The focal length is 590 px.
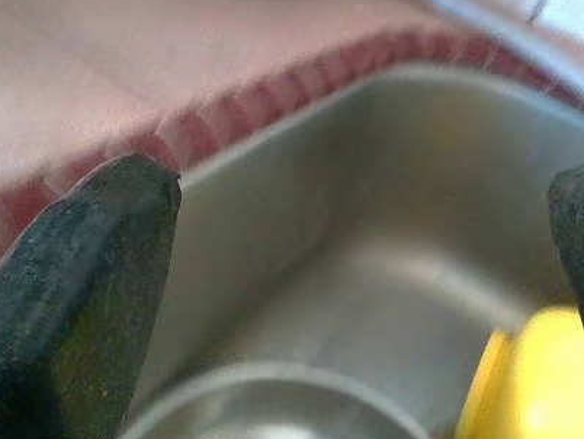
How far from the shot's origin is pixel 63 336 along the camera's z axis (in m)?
0.061

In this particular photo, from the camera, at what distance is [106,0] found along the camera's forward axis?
252mm

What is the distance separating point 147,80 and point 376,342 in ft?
0.650

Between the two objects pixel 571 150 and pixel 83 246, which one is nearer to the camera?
pixel 83 246

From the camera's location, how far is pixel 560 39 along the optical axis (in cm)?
34.6

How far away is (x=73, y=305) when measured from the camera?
0.208 ft

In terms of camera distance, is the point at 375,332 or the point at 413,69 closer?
the point at 413,69

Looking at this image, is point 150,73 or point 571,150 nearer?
point 150,73

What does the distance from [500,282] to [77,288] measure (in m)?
0.325

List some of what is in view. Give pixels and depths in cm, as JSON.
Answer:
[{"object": "sink", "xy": [355, 196], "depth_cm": 33.2}]

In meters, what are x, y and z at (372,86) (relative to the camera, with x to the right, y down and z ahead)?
(0.040, -0.066, 0.282)

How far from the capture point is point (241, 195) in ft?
0.755

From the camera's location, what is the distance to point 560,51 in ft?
1.080

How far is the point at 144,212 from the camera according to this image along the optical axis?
8.0 centimetres

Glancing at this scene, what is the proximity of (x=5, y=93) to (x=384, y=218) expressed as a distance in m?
0.223

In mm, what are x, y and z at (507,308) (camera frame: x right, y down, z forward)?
(131, 54, 348)

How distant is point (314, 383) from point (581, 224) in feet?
0.770

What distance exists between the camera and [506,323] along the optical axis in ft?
1.131
